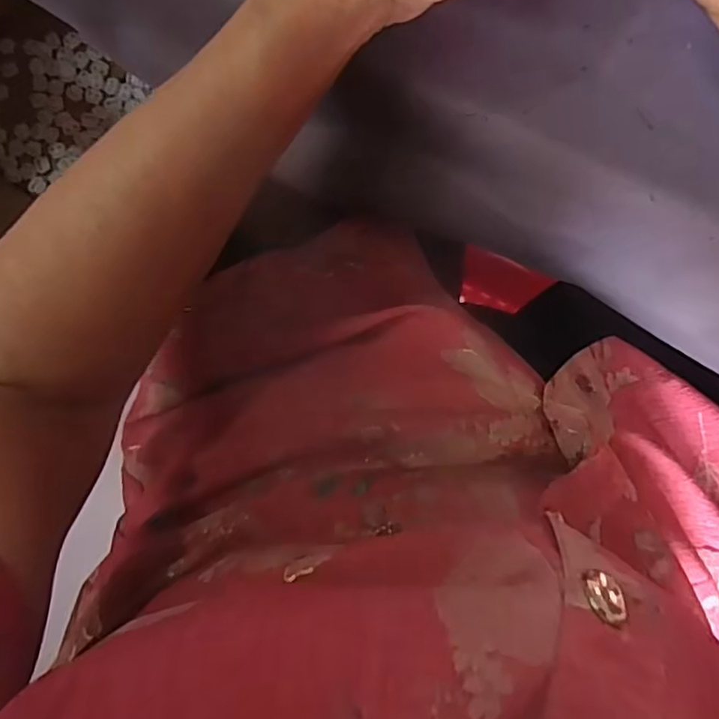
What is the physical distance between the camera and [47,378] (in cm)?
23.3

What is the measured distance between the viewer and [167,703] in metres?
0.138

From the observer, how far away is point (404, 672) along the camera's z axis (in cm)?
15.5

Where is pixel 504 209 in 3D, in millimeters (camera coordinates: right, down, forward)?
(75, -80, 296)

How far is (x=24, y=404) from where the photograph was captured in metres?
0.231

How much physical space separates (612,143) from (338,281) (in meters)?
0.160

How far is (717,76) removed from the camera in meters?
0.245

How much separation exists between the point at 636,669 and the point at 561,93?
0.214 meters

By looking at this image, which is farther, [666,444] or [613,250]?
[666,444]

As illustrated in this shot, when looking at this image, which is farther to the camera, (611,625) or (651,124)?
(651,124)

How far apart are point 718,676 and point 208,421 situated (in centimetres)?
24.3

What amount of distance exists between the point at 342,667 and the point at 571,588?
67 millimetres

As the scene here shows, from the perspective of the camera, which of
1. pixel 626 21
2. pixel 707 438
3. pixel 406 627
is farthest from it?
pixel 707 438

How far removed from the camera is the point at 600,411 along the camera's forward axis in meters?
0.297

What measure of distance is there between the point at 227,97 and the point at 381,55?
0.087 meters

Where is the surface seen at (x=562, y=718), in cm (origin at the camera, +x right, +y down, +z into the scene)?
(5.0, 8.4, 16.5)

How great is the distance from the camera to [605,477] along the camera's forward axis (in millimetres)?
246

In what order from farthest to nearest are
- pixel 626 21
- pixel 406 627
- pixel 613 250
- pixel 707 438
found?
pixel 707 438, pixel 613 250, pixel 626 21, pixel 406 627

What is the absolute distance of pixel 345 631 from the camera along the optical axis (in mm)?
158

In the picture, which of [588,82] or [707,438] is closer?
[588,82]

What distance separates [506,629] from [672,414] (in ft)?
0.772

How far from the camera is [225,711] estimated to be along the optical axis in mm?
141

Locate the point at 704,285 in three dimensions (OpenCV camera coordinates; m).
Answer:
(0.173, -0.041, 0.294)
